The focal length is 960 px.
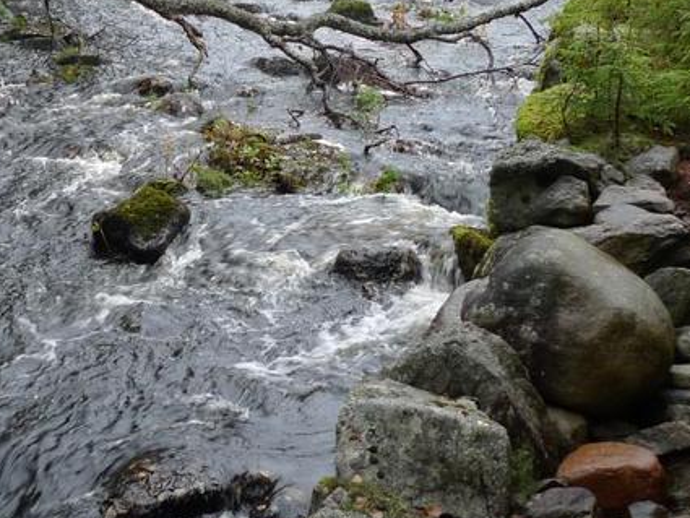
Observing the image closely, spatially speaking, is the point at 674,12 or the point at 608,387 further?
the point at 674,12

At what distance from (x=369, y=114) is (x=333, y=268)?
13.6 feet

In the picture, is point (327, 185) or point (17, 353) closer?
point (17, 353)

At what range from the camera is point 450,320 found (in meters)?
6.65

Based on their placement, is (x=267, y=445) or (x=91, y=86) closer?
(x=267, y=445)

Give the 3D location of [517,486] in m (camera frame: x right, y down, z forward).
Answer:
(0.82, 1.10, 5.20)

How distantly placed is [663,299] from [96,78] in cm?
928

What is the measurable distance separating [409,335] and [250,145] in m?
3.99

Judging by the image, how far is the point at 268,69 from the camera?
13.9 meters

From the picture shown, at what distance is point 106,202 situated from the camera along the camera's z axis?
9.65 metres

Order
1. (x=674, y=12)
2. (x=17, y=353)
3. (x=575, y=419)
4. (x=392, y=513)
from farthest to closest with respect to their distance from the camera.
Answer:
(x=674, y=12), (x=17, y=353), (x=575, y=419), (x=392, y=513)

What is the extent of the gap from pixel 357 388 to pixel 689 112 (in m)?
4.34

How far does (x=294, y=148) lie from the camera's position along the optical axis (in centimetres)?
1099

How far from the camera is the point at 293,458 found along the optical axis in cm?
623

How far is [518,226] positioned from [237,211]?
313 cm

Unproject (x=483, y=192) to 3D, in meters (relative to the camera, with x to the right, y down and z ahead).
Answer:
(1.34, -0.69, 9.96)

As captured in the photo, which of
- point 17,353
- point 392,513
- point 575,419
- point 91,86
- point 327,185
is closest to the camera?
point 392,513

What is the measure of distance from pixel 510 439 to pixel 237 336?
2.88m

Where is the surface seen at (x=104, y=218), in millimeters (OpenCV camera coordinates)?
(-2241, -366, 8819)

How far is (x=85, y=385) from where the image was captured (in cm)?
692

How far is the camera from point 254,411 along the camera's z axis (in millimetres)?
6715

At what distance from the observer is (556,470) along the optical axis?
542 centimetres

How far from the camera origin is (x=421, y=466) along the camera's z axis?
501 centimetres
